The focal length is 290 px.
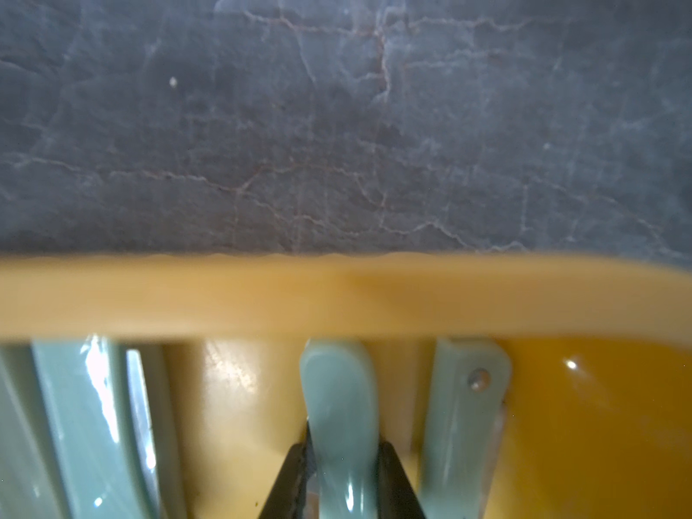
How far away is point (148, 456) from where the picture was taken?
0.08 m

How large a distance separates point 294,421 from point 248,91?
95mm

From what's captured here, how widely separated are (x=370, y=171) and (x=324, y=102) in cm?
2.2

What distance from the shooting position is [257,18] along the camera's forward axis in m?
0.08

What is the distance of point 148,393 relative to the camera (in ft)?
0.25

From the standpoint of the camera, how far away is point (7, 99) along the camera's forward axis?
7.8 centimetres

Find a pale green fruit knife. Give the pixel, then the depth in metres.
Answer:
[339, 390], 0.083 metres

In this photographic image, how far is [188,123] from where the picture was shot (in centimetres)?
8.1

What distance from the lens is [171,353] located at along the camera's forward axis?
87 mm

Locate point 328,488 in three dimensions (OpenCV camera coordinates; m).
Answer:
(-0.005, 0.064, 0.087)

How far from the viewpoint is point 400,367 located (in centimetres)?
9.6

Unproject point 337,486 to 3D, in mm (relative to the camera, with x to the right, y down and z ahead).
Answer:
(-3, 63, 87)

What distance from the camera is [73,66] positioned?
7.7 cm

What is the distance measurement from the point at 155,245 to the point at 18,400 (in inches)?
1.78

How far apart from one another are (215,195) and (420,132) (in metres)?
0.06
